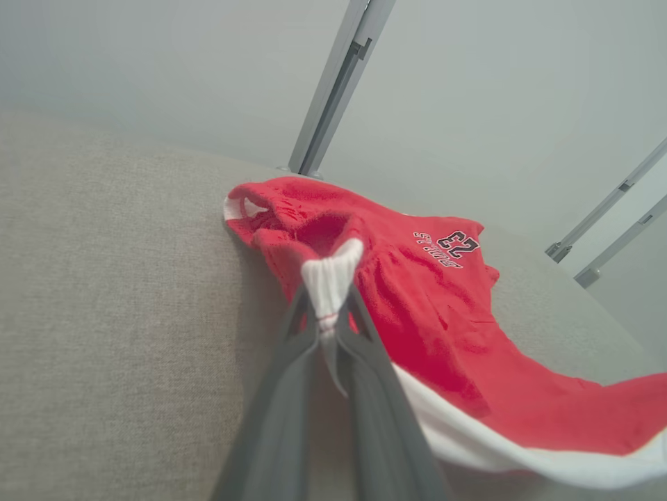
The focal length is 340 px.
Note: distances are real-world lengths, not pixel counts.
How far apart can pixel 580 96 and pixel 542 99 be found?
4.29 inches

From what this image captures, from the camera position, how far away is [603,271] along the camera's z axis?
1.156m

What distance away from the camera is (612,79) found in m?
0.773

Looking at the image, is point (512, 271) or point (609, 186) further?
point (609, 186)

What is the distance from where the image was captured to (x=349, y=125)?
686mm

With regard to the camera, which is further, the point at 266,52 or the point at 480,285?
the point at 266,52

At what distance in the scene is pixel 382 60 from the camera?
24.30 inches

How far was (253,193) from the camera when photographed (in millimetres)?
238

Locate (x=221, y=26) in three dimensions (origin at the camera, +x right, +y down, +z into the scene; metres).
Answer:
(-0.163, -0.326, 0.503)

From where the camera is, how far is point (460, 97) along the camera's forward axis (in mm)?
705

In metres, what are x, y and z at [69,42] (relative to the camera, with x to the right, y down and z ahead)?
(-0.356, -0.280, 0.454)

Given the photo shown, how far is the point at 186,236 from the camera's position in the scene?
8.93 inches

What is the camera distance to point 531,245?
0.583 metres

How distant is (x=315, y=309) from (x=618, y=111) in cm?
110.1

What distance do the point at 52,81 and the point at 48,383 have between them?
20.95 inches

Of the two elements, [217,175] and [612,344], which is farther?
[612,344]

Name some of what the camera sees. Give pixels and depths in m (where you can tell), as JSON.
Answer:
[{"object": "counter", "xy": [62, 277], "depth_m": 0.167}, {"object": "garment", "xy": [429, 306]}]

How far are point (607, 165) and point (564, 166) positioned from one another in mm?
171
